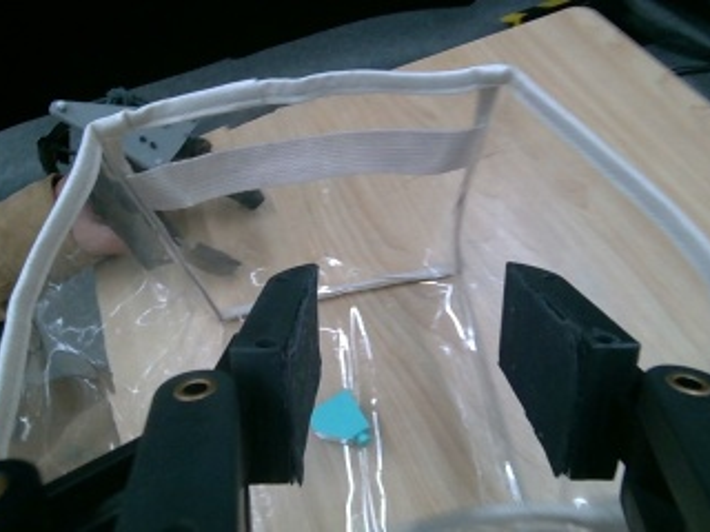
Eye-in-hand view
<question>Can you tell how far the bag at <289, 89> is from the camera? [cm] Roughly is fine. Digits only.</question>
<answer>22</answer>
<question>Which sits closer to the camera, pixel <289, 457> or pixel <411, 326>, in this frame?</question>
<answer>pixel <289, 457></answer>
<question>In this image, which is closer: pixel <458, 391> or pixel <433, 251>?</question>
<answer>pixel <458, 391></answer>
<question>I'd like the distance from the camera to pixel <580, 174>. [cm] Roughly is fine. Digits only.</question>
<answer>43</answer>
